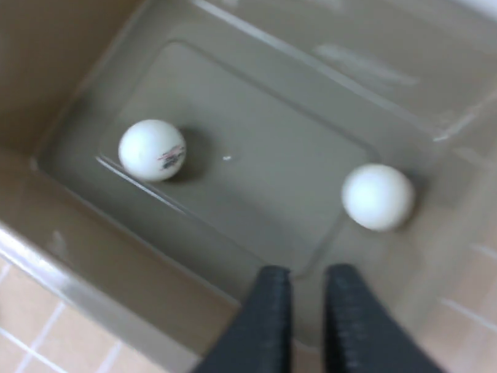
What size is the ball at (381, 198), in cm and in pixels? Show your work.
Physical size ~ 4.3 cm
Edge pixels: (342, 185), (411, 208)
Size in the image = sqrt((411 - 342)**2 + (208 - 185)**2) = 73 px
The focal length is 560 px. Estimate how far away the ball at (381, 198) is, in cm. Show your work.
Distance from the camera = focal length * physical size / size in the image = 560 * 4.3 / 73 = 33.0 cm
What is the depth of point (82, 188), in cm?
37.8
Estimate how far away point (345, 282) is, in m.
0.105
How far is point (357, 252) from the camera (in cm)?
35.6
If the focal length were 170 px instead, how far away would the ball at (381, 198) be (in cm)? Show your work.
Distance from the camera = focal length * physical size / size in the image = 170 * 4.3 / 73 = 10.0 cm
